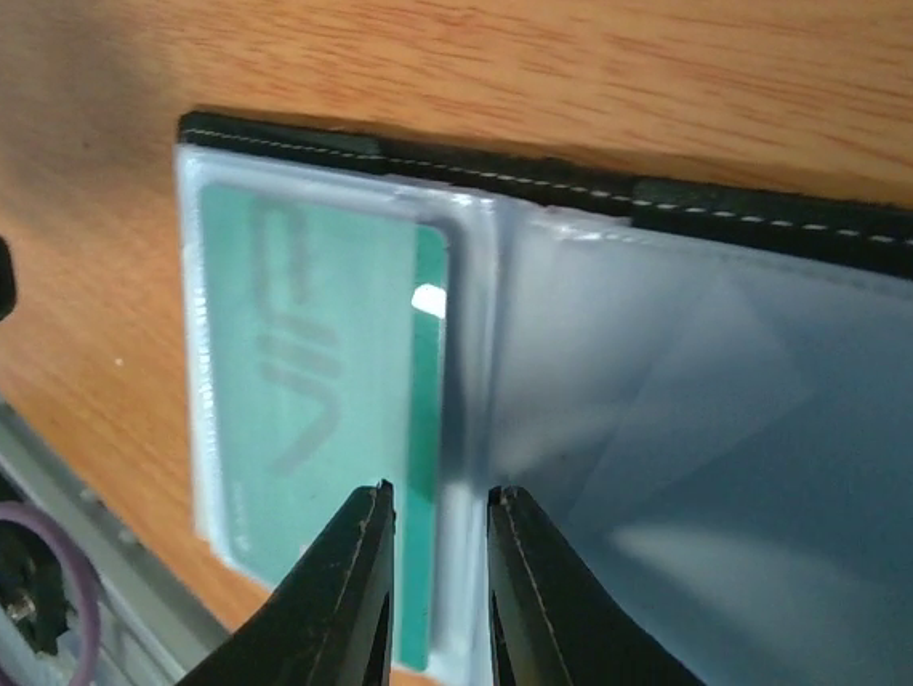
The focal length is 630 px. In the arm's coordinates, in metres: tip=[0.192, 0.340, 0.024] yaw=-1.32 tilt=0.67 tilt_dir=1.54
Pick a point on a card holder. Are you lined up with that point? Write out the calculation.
Card holder: pixel (705, 369)
Going straight down, the gripper lands at: (465, 499)
Gap right in the picture ≈ 0.033 m
Gap up in the picture ≈ 0.030 m
Picture right, in the arm's axes = (cos(yaw), sin(yaw)) = (cos(-1.32), sin(-1.32)) = (0.248, -0.969)
Picture up, in the arm's axes = (-sin(yaw), cos(yaw)) = (0.969, 0.248)
Move = gap right × picture right + gap up × picture up = 0.033 × (0.248, -0.969) + 0.030 × (0.969, 0.248) = (0.037, -0.025) m
Goal = tip + move = (0.192, 0.340) + (0.037, -0.025) = (0.229, 0.315) m
Length of the move = √(0.037² + (-0.025)²) = 0.045 m
Lined up (within 0.02 m)? 0.045 ≥ 0.02, so no
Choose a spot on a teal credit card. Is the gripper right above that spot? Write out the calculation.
Teal credit card: pixel (324, 297)
Going straight down, the gripper lands at: (465, 499)
Gap right in the picture ≈ -0.027 m
Gap up in the picture ≈ 0.030 m
Picture right, in the arm's axes = (cos(yaw), sin(yaw)) = (cos(-1.32), sin(-1.32)) = (0.248, -0.969)
Picture up, in the arm's axes = (-sin(yaw), cos(yaw)) = (0.969, 0.248)
Move = gap right × picture right + gap up × picture up = -0.027 × (0.248, -0.969) + 0.030 × (0.969, 0.248) = (0.022, 0.034) m
Goal = tip + move = (0.192, 0.340) + (0.022, 0.034) = (0.214, 0.374) m
Length of the move = √(0.022² + 0.034²) = 0.040 m
Lined up (within 0.02 m)? 0.040 ≥ 0.02, so no
